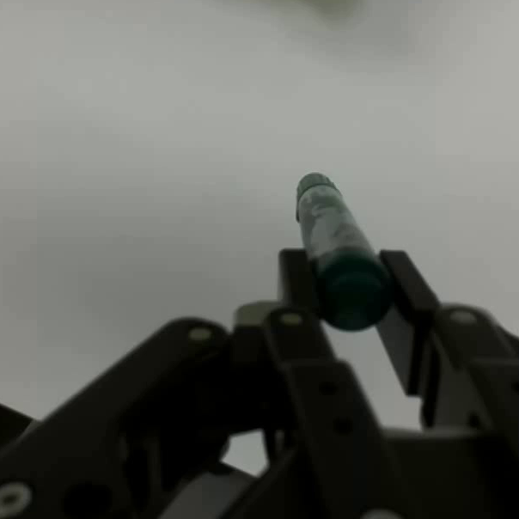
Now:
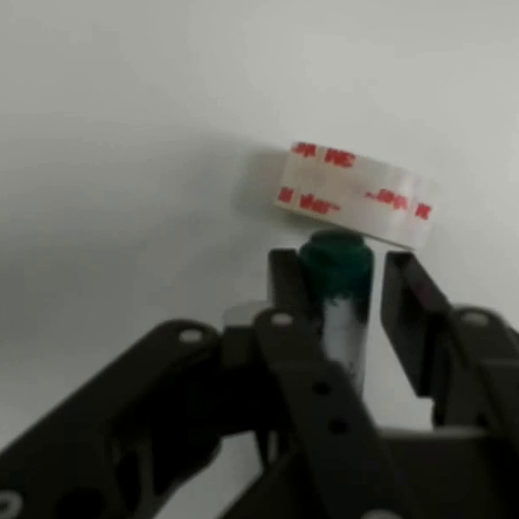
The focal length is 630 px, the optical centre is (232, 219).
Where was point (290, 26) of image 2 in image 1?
out of view
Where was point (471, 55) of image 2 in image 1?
out of view
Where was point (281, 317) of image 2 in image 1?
on the gripper
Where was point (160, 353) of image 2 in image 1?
on the gripper
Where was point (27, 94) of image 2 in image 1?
out of view
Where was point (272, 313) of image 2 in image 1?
on the gripper
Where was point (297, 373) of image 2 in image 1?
on the gripper
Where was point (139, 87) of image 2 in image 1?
out of view
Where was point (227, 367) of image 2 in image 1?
on the gripper
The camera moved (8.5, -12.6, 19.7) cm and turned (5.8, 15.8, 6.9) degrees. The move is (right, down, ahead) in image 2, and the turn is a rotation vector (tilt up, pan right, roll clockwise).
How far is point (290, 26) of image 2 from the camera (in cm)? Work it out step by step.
In image 1: out of view, so can't triangulate
Estimated depth: about 18.7 cm
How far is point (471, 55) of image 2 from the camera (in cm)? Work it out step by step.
In image 1: out of view, so can't triangulate
Estimated depth: about 20.0 cm
